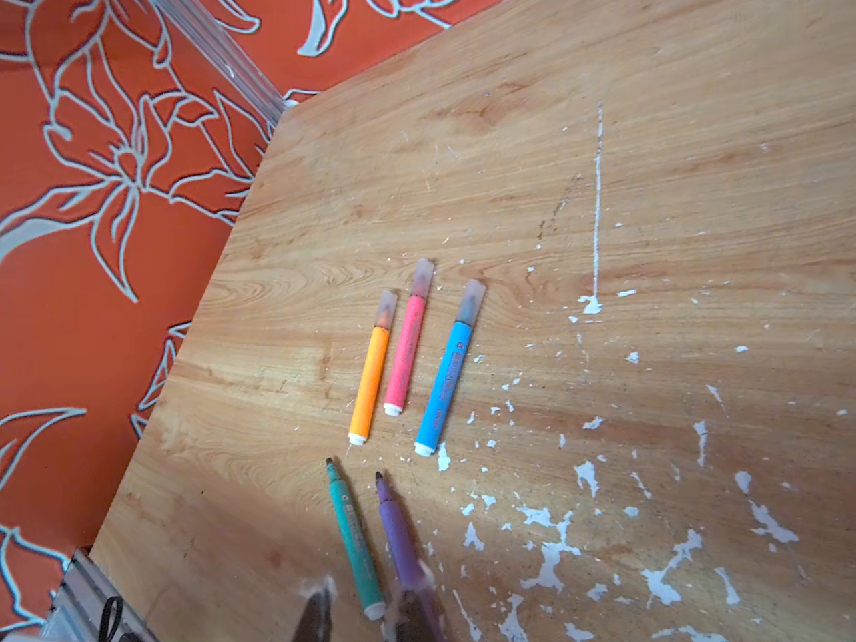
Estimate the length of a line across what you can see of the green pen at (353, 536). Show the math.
Real size ≈ 12.0 cm
Opposite edges: (330, 458), (378, 619)
Size in pixels = √((378 - 330)² + (619 - 458)²) = 168 px
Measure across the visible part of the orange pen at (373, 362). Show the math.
Real size ≈ 13.7 cm
Opposite edges: (355, 445), (390, 290)
Size in pixels = √((390 - 355)² + (445 - 290)²) = 159 px
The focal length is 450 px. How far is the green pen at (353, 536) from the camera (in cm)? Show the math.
Depth = focal length · real size / size in pixels = 450 · 12.0 / 168 = 32.1 cm
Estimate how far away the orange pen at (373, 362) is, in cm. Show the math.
Depth = focal length · real size / size in pixels = 450 · 13.7 / 159 = 38.8 cm
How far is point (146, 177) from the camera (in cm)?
66.8
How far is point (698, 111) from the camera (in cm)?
30.8
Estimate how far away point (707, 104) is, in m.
0.305
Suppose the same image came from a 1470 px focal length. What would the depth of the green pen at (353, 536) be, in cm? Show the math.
Depth = focal length · real size / size in pixels = 1470 · 12.0 / 168 = 105.0 cm
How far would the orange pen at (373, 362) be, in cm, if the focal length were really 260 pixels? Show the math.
Depth = focal length · real size / size in pixels = 260 · 13.7 / 159 = 22.4 cm
